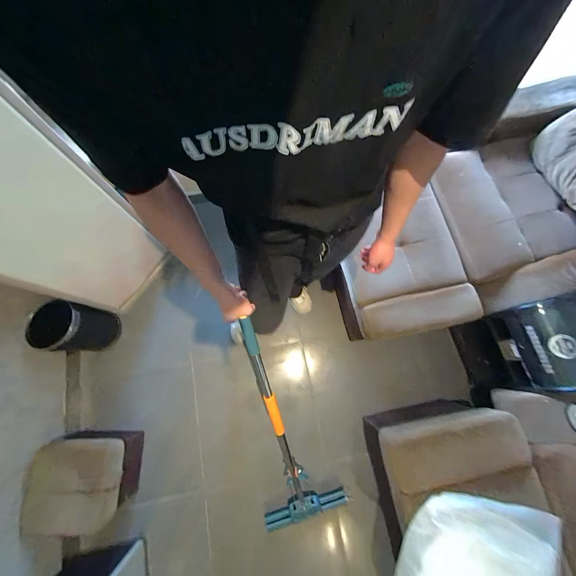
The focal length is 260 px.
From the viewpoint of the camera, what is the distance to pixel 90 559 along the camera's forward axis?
3.522 feet

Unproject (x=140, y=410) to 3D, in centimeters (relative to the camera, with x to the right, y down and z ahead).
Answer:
(-70.4, 58.7, 126.1)

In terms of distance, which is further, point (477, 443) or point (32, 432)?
point (32, 432)

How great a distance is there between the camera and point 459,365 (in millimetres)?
1337

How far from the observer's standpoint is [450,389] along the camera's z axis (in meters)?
1.299

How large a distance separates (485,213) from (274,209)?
3.724 feet

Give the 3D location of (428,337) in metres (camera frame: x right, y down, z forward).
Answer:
(0.760, 0.264, 1.424)

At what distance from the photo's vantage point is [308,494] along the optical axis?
113.3 centimetres

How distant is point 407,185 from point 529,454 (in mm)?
1044

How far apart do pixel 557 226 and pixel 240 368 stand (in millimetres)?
1624

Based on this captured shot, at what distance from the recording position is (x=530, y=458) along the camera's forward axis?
0.878 meters

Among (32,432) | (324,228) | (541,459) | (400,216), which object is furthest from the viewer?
(32,432)

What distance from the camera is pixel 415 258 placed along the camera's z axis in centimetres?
108.3

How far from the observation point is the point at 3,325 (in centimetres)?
102.2

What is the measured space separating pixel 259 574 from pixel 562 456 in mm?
1389

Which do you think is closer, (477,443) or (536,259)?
(477,443)

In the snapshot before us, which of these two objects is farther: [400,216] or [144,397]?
[144,397]

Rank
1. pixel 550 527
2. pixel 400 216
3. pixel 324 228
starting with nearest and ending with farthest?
pixel 324 228 < pixel 400 216 < pixel 550 527

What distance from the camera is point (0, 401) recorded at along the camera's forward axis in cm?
98.6

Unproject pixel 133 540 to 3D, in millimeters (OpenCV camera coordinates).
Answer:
(-677, 1107, 1156)

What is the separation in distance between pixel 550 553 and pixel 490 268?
36.09 inches

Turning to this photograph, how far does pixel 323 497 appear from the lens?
1.195 meters

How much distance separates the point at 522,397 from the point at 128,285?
1.787m
